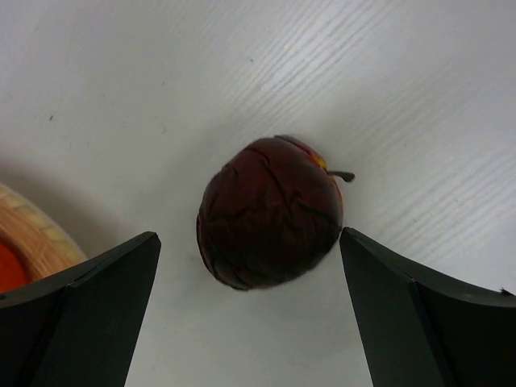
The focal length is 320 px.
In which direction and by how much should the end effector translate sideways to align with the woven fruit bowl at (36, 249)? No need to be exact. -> 0.14 m to the left
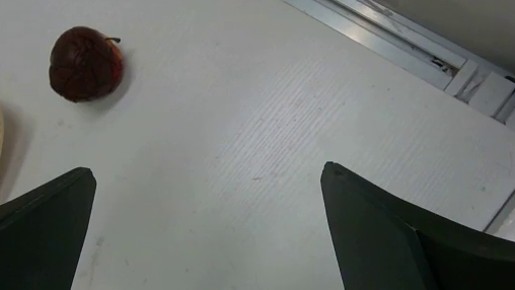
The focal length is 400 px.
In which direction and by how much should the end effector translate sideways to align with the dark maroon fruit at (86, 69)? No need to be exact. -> 0.11 m to the left
